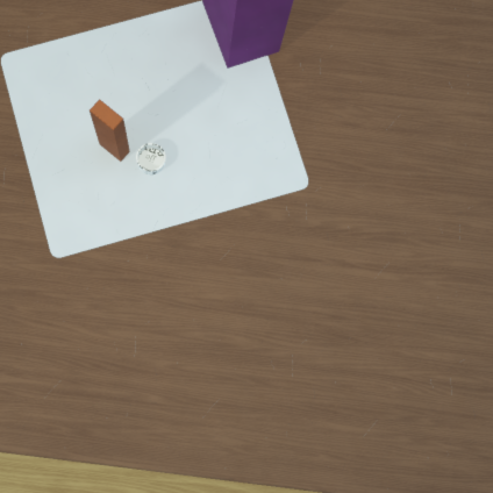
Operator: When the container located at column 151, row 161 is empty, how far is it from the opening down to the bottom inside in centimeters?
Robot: 1.4 centimeters.
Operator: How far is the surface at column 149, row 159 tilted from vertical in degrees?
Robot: 90°.
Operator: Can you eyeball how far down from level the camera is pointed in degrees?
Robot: 79°.
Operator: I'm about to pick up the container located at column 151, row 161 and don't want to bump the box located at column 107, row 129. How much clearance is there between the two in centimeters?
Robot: 1.0 centimeters.
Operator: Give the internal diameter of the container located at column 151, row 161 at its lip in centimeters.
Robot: 3.1 centimeters.
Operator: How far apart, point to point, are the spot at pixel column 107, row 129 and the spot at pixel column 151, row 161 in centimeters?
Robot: 11.4 centimeters.
